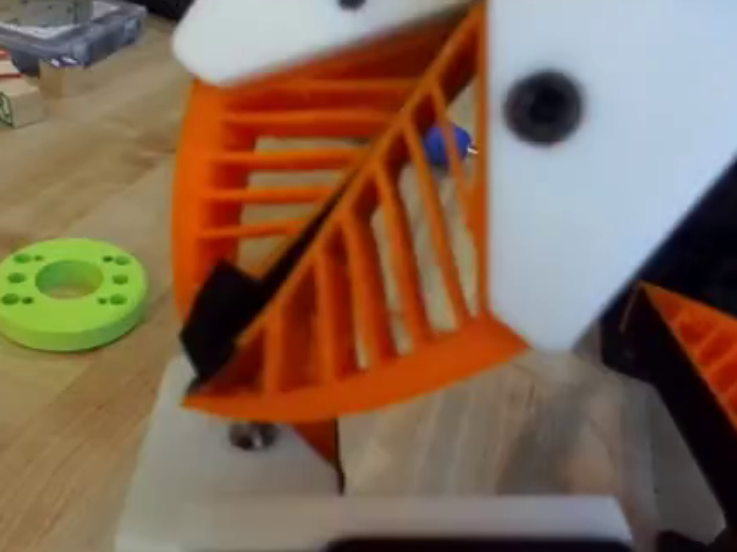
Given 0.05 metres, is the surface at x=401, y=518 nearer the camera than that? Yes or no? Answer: no
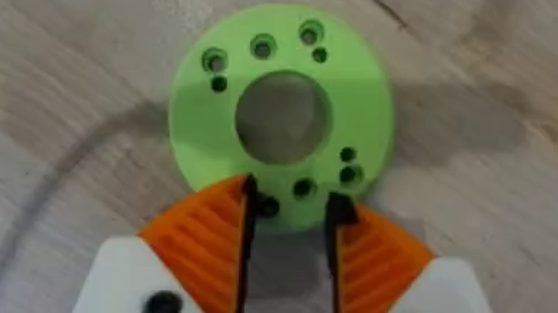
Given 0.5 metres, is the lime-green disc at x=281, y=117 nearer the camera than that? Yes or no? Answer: yes
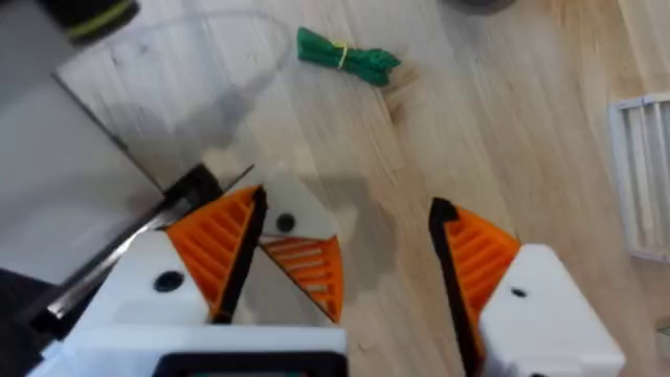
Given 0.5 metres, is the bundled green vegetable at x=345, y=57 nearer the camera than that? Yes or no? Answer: yes
